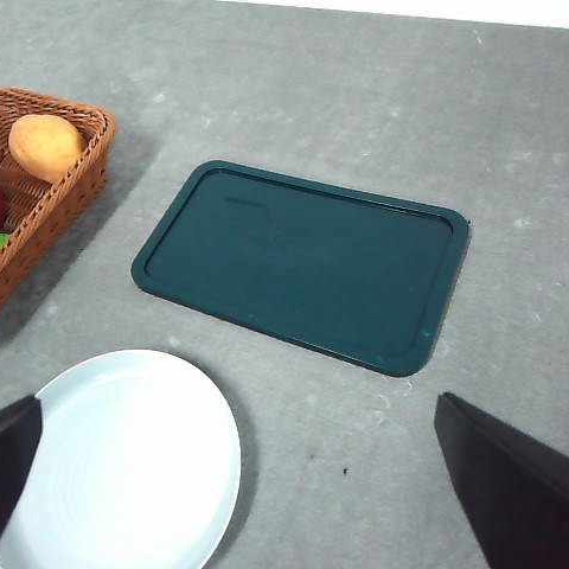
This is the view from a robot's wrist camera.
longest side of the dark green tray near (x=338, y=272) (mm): 265
